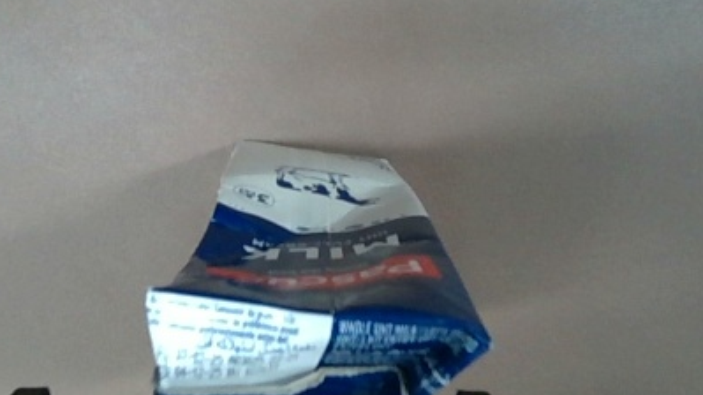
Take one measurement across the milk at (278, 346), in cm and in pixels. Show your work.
Real span ≈ 6.3 cm
Opposite edges: (148, 329), (462, 371)
Apparent span = √((462 - 148)² + (371 - 329)²) = 317 px
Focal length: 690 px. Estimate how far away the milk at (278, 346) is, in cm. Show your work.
Distance from the camera = focal length × real span / apparent span = 690 × 6.3 / 317 = 13.7 cm
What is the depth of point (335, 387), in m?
0.140
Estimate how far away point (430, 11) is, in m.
0.307
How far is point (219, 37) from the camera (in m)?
0.309
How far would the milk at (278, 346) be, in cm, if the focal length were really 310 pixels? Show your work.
Distance from the camera = focal length × real span / apparent span = 310 × 6.3 / 317 = 6.2 cm
